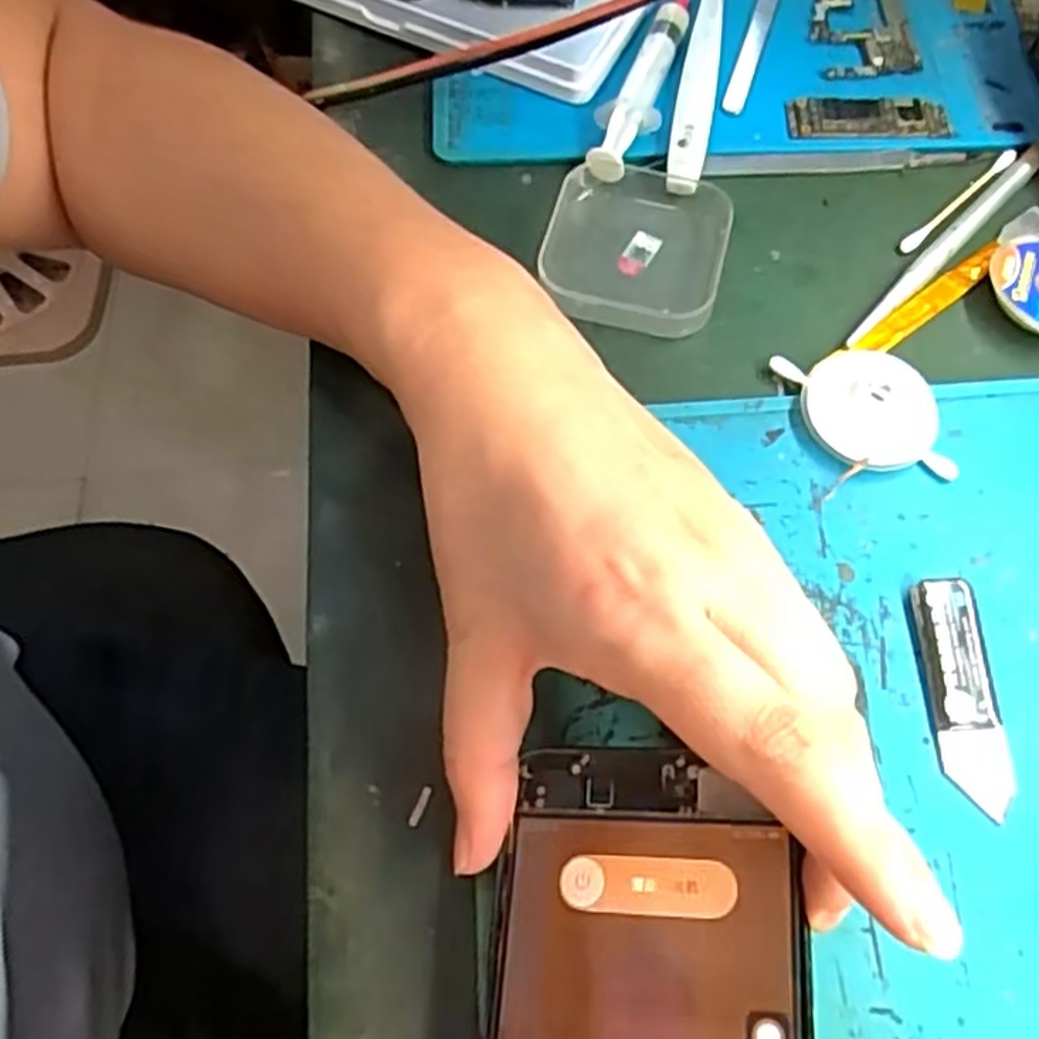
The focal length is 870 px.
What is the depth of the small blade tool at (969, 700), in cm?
25.2
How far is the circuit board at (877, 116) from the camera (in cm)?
34.4
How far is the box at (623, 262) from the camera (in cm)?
30.8
